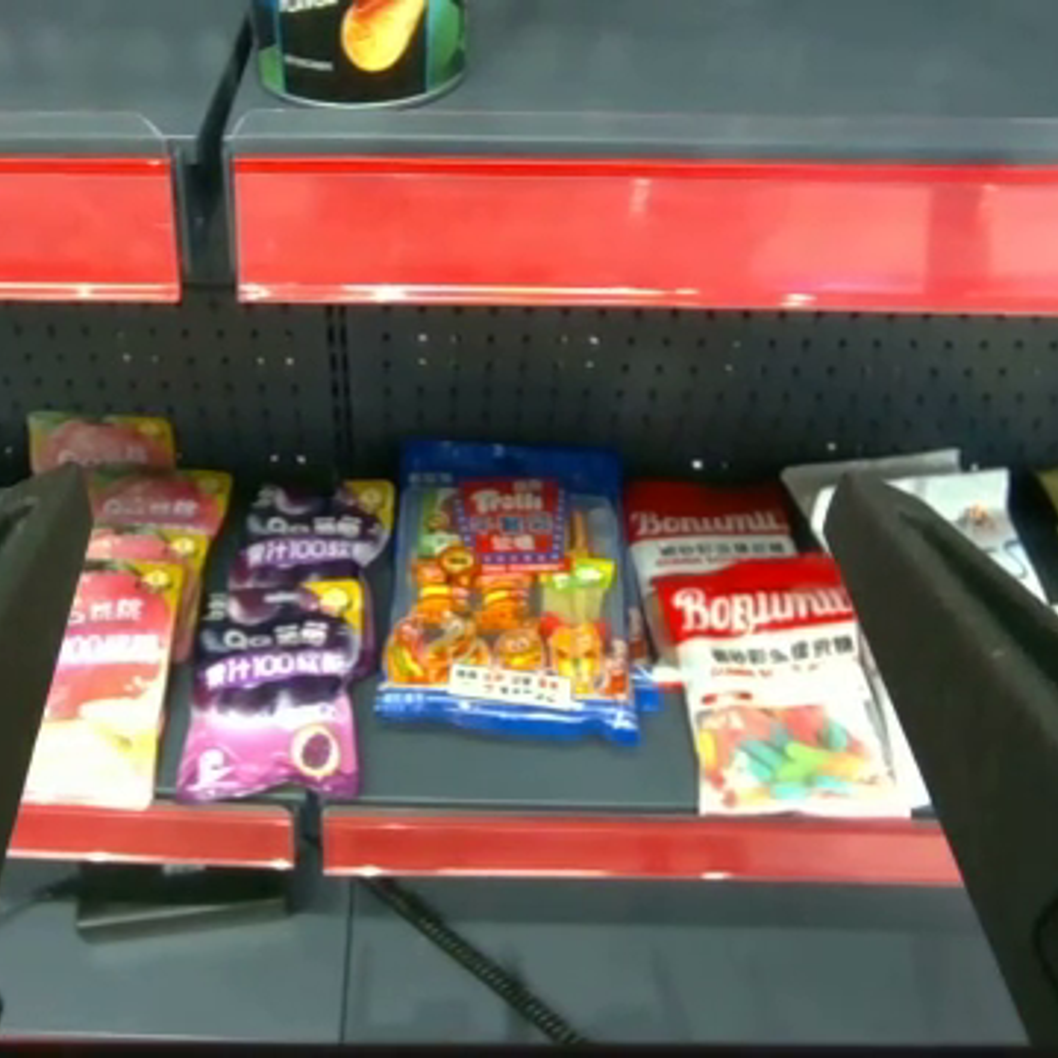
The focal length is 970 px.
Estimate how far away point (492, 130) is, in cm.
27.0
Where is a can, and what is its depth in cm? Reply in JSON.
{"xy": [351, 54], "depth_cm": 27.4}
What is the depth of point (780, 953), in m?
0.895
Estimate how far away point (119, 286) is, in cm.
28.7
